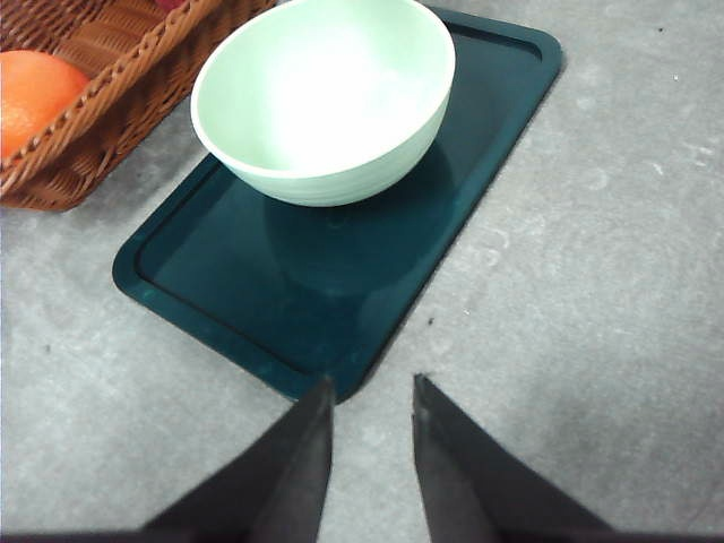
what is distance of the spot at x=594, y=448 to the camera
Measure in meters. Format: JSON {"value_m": 0.209}
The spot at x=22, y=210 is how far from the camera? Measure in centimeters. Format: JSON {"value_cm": 33.0}
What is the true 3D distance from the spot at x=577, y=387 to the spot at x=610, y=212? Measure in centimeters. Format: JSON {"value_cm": 9.5}
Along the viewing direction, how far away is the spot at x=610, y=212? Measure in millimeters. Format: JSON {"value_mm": 261}
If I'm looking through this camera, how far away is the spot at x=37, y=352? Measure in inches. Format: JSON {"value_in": 10.8}
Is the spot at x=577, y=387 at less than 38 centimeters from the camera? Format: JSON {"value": true}
